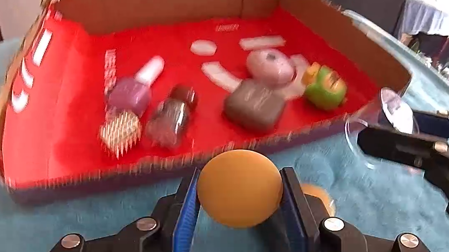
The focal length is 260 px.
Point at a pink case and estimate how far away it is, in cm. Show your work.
Location: (270, 66)
Edge pixels: (247, 55), (293, 78)
Apparent span = √((293 − 247)² + (78 − 55)²) = 51 px
Actual span ≈ 5.4 cm
Depth = focal length × actual span / apparent span = 260 × 5.4 / 51 = 27.5 cm
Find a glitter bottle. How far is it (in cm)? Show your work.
Location: (172, 121)
Edge pixels: (157, 108), (188, 124)
Apparent span = √((188 − 157)² + (124 − 108)²) = 35 px
Actual span ≈ 2.6 cm
Depth = focal length × actual span / apparent span = 260 × 2.6 / 35 = 19.3 cm
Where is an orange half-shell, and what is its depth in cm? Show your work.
Location: (239, 187)
Edge pixels: (198, 194), (282, 184)
Apparent span = √((282 − 198)² + (194 − 184)²) = 85 px
Actual span ≈ 3.6 cm
Depth = focal length × actual span / apparent span = 260 × 3.6 / 85 = 11.0 cm
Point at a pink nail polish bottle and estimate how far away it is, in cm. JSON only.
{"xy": [136, 89], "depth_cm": 21.0}
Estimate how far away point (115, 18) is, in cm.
31.2
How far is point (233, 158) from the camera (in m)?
0.11
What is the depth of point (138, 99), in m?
0.20
